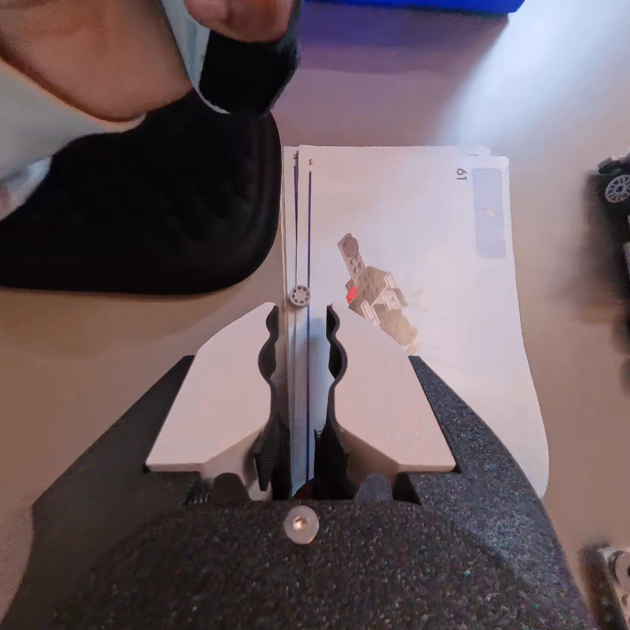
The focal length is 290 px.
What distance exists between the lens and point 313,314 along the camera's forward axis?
15.8cm

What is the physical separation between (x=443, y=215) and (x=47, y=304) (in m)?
0.223

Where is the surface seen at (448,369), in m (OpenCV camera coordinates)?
(0.072, 0.029, 0.158)

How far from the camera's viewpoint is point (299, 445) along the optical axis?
0.146m

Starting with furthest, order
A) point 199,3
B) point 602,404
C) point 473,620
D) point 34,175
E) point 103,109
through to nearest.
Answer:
point 602,404
point 34,175
point 103,109
point 199,3
point 473,620

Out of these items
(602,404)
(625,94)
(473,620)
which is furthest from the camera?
(625,94)

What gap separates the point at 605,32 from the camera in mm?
209

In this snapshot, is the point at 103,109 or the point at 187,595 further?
the point at 103,109

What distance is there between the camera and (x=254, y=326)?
10.7cm

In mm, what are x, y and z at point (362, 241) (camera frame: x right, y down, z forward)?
(27, -42, 168)

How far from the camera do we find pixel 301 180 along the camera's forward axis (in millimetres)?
171

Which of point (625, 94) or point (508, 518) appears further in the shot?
point (625, 94)

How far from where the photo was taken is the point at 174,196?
143 millimetres

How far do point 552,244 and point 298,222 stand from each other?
0.152 metres

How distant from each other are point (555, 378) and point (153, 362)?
219 mm

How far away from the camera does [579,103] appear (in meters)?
0.197

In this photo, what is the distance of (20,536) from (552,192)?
1.114ft

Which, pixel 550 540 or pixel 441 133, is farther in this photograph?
pixel 441 133

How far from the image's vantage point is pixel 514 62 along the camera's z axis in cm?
19.9

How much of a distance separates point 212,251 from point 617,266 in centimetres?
23.4

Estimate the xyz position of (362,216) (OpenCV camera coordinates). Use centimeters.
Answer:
(2.7, -5.7, 17.1)

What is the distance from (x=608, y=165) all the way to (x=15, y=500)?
365 millimetres

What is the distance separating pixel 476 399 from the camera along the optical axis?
155 mm
